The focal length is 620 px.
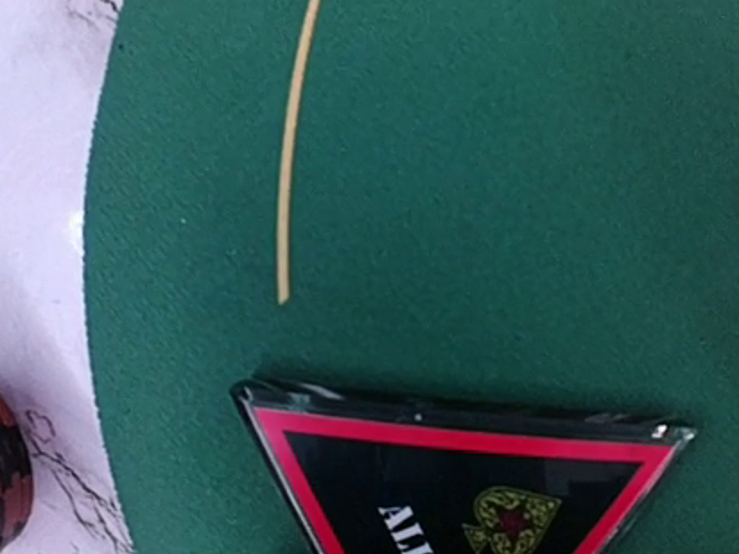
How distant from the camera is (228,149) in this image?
9.9cm

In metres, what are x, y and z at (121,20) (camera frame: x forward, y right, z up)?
(0.103, -0.047, 0.048)

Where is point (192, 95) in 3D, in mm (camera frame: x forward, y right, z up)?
(101, -31, 31)

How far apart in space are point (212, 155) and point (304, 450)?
5.0cm

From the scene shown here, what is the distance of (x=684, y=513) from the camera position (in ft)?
0.287

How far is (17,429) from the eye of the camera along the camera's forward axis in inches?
4.21

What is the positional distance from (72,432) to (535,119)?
0.324ft

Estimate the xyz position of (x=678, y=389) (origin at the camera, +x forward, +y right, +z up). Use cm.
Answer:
(8.8, 4.9, -1.8)

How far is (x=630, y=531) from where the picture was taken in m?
0.089

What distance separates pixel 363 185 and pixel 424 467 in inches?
1.71

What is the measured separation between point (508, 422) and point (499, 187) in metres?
0.035

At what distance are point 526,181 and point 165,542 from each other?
0.087 meters

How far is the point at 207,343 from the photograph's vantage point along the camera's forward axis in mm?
99

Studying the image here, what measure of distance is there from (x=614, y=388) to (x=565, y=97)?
46 mm

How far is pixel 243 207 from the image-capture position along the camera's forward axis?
0.099 meters

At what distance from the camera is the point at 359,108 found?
3.79 inches

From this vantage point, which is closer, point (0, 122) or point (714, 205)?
point (714, 205)

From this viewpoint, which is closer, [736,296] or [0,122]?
[736,296]

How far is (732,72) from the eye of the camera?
3.44 inches

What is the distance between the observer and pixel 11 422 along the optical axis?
0.349 feet
